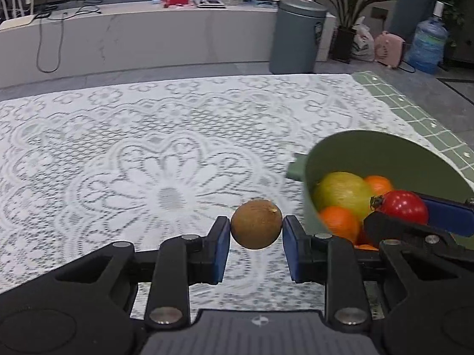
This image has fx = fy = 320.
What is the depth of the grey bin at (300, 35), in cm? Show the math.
True size ≈ 23.5 cm
Opposite edges: (273, 34), (318, 41)
Size in the image = √((318 − 273)² + (41 − 34)²) = 46 px
Depth = focal length × true size / size in the image = 320 × 23.5 / 46 = 163.5 cm
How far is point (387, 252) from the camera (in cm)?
9.0
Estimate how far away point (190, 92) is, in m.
0.533
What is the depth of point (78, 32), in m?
1.259
